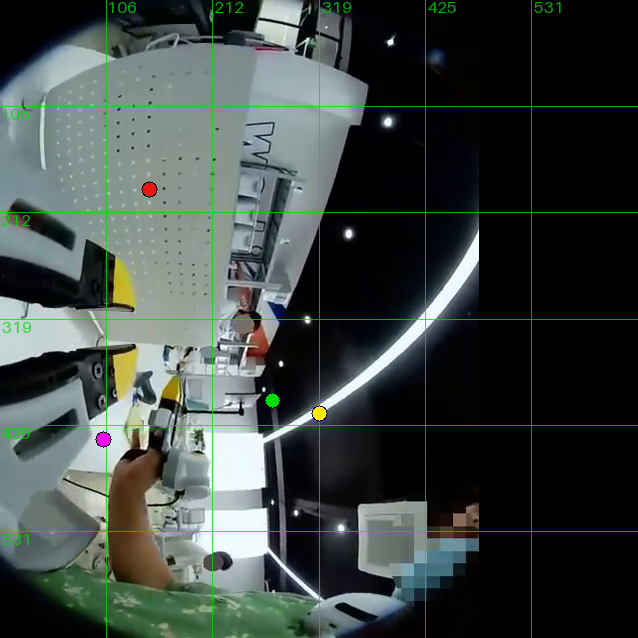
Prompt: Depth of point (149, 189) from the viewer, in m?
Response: 0.27 metres

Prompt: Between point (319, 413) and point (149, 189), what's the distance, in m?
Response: 2.96 metres

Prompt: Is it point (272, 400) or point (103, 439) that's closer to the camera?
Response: point (103, 439)

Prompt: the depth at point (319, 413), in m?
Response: 2.52 metres

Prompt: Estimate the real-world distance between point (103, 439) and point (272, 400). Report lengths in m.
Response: 5.12 metres

